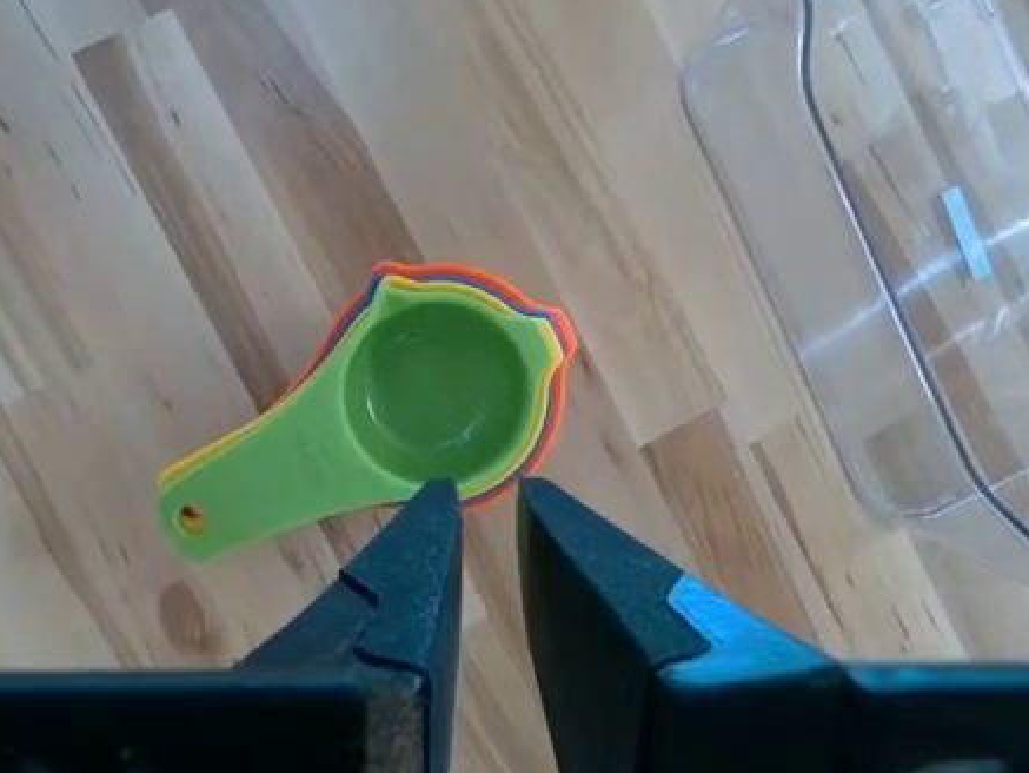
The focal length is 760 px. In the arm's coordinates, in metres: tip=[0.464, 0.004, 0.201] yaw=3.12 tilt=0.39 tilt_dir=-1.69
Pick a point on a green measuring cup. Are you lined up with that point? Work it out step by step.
Green measuring cup: at (417, 408)
Going straight down, the gripper lands at: (436, 447)
Gap right in the image ≈ -0.007 m
Gap up in the image ≈ 0.014 m
Image right, in the arm's axes = (cos(yaw), sin(yaw)) = (cos(3.12), sin(3.12)) = (-1.000, 0.022)
Image up, in the arm's axes = (-sin(yaw), cos(yaw)) = (-0.022, -1.000)
Move = gap right · image right + gap up · image up = -0.007 · (-1.000, 0.022) + 0.014 · (-0.022, -1.000) = (0.007, -0.014) m
Goal = tip + move = (0.464, 0.004) + (0.007, -0.014) = (0.471, -0.010) m
Length of the move = √(0.007² + (-0.014)²) = 0.016 m
Lined up (within 0.02 m)? 0.016 < 0.02, so yes
